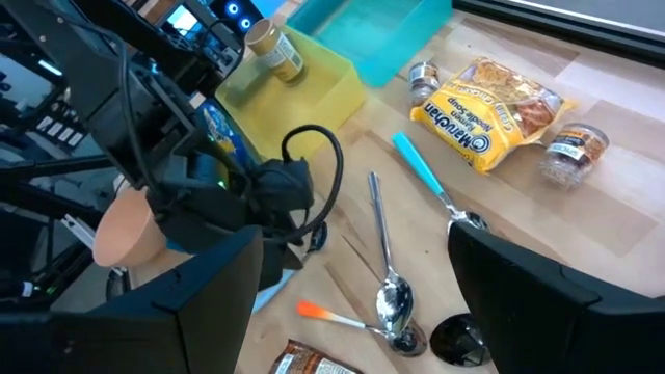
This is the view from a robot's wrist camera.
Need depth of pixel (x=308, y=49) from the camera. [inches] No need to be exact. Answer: 24
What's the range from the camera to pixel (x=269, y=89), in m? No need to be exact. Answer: 0.67
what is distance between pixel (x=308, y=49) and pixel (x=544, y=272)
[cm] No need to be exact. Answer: 60
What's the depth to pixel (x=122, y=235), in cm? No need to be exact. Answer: 62
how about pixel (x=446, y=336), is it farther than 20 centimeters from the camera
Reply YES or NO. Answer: YES.
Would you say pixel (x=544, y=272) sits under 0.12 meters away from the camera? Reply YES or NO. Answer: YES.
